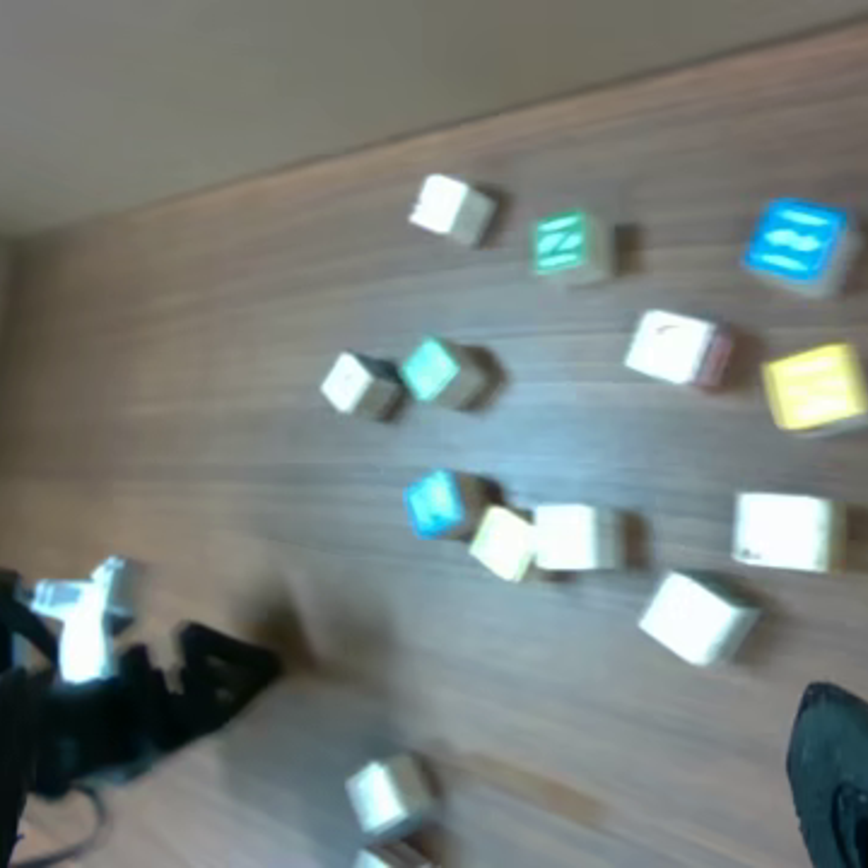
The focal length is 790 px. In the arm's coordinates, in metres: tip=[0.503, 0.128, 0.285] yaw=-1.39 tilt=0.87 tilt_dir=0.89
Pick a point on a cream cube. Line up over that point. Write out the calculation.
Cream cube: at (698, 618)
Where the gripper would land: (847, 625)
Offset right in the image ~ -0.052 m
Offset up in the image ~ 0.002 m
Image right, in the arm's axes = (cos(yaw), sin(yaw)) = (cos(-1.39), sin(-1.39)) = (0.180, -0.984)
Image up, in the arm's axes = (-sin(yaw), cos(yaw)) = (0.984, 0.180)
Move = offset right * image right + offset up * image up = -0.052 * (0.180, -0.984) + 0.002 * (0.984, 0.180) = (-0.007, 0.052) m
New position = tip + move = (0.503, 0.128) + (-0.007, 0.052) = (0.496, 0.180) m
Distance to move = sqrt((-0.007)**2 + 0.052**2) = 0.052 m
Lined up to begin with (within 0.02 m)? 0.052 >= 0.02, so no
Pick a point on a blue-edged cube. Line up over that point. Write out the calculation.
Blue-edged cube: at (804, 242)
Where the gripper would land: (847, 625)
Offset right in the image ~ 0.002 m
Offset up in the image ~ 0.155 m
Image right, in the arm's axes = (cos(yaw), sin(yaw)) = (cos(-1.39), sin(-1.39)) = (0.180, -0.984)
Image up, in the arm's axes = (-sin(yaw), cos(yaw)) = (0.984, 0.180)
Move = offset right * image right + offset up * image up = 0.002 * (0.180, -0.984) + 0.155 * (0.984, 0.180) = (0.153, 0.026) m
New position = tip + move = (0.503, 0.128) + (0.153, 0.026) = (0.656, 0.154) m
Distance to move = sqrt(0.153**2 + 0.026**2) = 0.155 m
Lined up to begin with (within 0.02 m)? 0.155 >= 0.02, so no
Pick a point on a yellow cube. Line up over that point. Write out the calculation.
Yellow cube: at (816, 382)
Where the gripper would land: (847, 625)
Offset right in the image ~ 0.001 m
Offset up in the image ~ 0.096 m
Image right, in the arm's axes = (cos(yaw), sin(yaw)) = (cos(-1.39), sin(-1.39)) = (0.180, -0.984)
Image up, in the arm's axes = (-sin(yaw), cos(yaw)) = (0.984, 0.180)
Move = offset right * image right + offset up * image up = 0.001 * (0.180, -0.984) + 0.096 * (0.984, 0.180) = (0.095, 0.016) m
New position = tip + move = (0.503, 0.128) + (0.095, 0.016) = (0.598, 0.144) m
Distance to move = sqrt(0.095**2 + 0.016**2) = 0.096 m
Lined up to begin with (within 0.02 m)? 0.096 >= 0.02, so no
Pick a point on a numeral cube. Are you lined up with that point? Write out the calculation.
Numeral cube: at (452, 213)
Where the gripper would land: (847, 625)
Offset right in the image ~ -0.181 m
Offset up in the image ~ 0.224 m
Image right, in the arm's axes = (cos(yaw), sin(yaw)) = (cos(-1.39), sin(-1.39)) = (0.180, -0.984)
Image up, in the arm's axes = (-sin(yaw), cos(yaw)) = (0.984, 0.180)
Move = offset right * image right + offset up * image up = -0.181 * (0.180, -0.984) + 0.224 * (0.984, 0.180) = (0.188, 0.218) m
New position = tip + move = (0.503, 0.128) + (0.188, 0.218) = (0.691, 0.346) m
Distance to move = sqrt(0.188**2 + 0.218**2) = 0.288 m
Lined up (within 0.02 m)? 0.288 >= 0.02, so no
